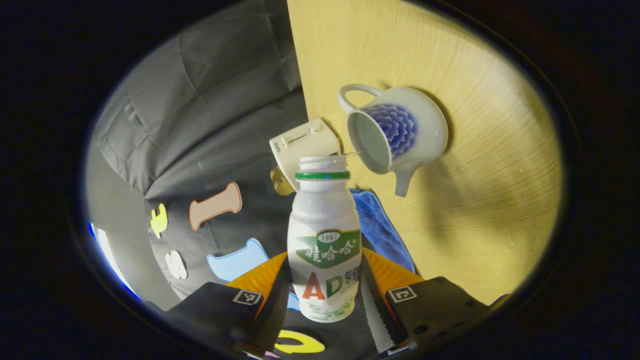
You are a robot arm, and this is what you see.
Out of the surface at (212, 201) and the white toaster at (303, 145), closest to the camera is the white toaster at (303, 145).
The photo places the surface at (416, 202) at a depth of 21.6 centimeters.
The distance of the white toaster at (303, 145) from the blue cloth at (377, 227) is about 29.4 centimeters.
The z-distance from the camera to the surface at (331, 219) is 9.8 centimeters.
